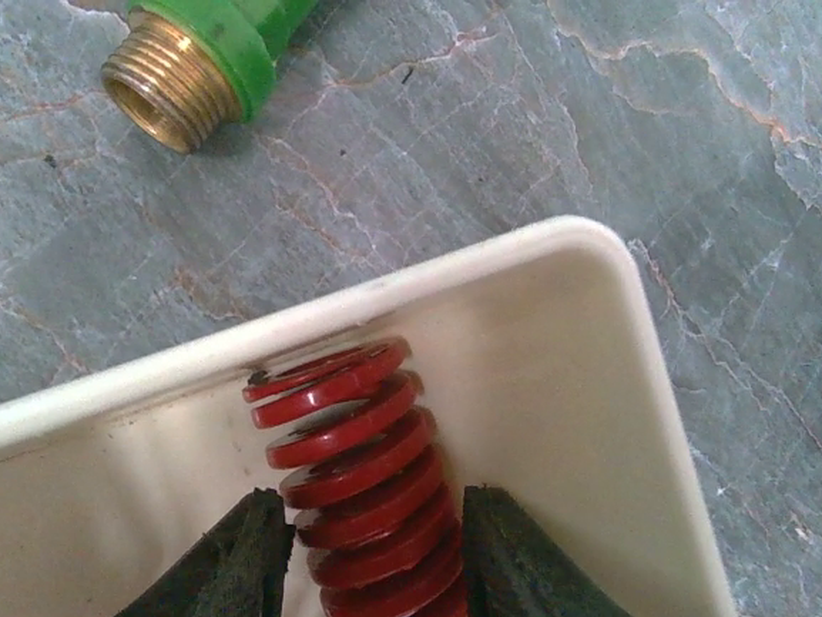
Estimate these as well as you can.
need to line the fingers up with the green brass-threaded fitting, which way, left or right? Reply in plain English. In this image, the green brass-threaded fitting sits on the gripper's left.
Looking down the gripper's axis, how far ahead of the tips is the green brass-threaded fitting? (Unit: centimeters) Reply in plain English. For the fingertips to be even with the green brass-threaded fitting, the arm must advance 3.3 centimeters.
Needed: the hand-frame displacement taking the fingertips to the red spring near (x=378, y=523). (Unit: centimeters) Reply in plain English. Relative to the gripper's fingertips, the red spring near (x=378, y=523) is positioned 0.1 centimeters left, 1.0 centimeters up and 0.6 centimeters back.
